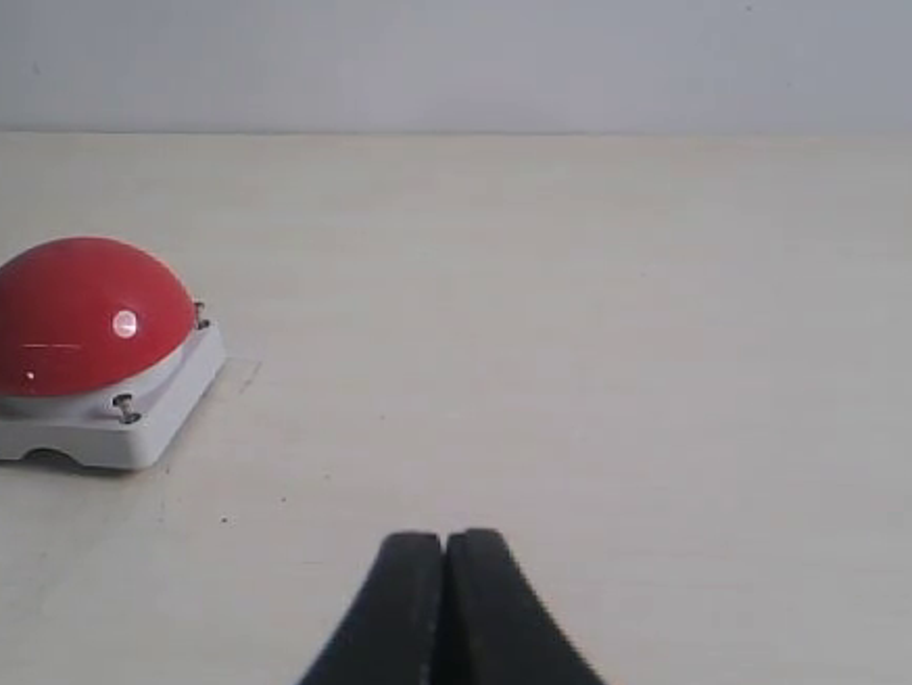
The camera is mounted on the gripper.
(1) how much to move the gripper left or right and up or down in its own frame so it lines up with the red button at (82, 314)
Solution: Left: 13.3 centimeters and down: 6.3 centimeters.
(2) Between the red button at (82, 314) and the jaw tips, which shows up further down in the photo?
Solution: The jaw tips.
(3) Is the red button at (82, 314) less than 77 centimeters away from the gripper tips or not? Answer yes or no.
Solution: Yes.
